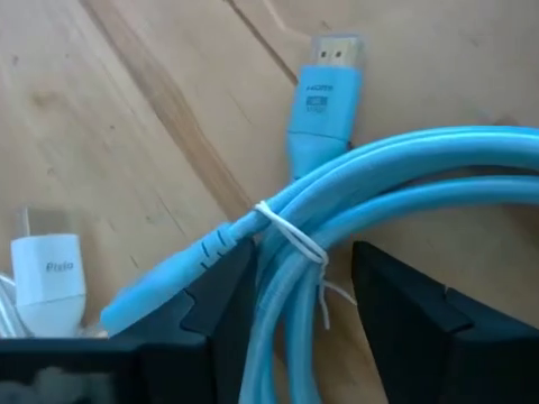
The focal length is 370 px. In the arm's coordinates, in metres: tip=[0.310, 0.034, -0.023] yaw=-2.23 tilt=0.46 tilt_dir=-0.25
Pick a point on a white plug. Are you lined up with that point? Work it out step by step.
White plug: pixel (45, 247)
Where the gripper would land: (312, 262)
Error right in the picture ≈ -0.073 m
Error up in the picture ≈ 0.004 m
Picture right, in the arm's axes = (cos(yaw), sin(yaw)) = (cos(-2.23), sin(-2.23)) = (-0.612, -0.790)
Picture up, in the arm's axes = (-sin(yaw), cos(yaw)) = (0.790, -0.612)
Move = error right * picture right + error up * picture up = -0.073 * (-0.612, -0.790) + 0.004 * (0.790, -0.612) = (0.048, 0.055) m
New position = tip + move = (0.310, 0.034) + (0.048, 0.055) = (0.358, 0.089) m
Length of the move = sqrt(0.048^2 + 0.055^2) = 0.073 m
Lined up (within 0.02 m)? 0.073 >= 0.02, so no
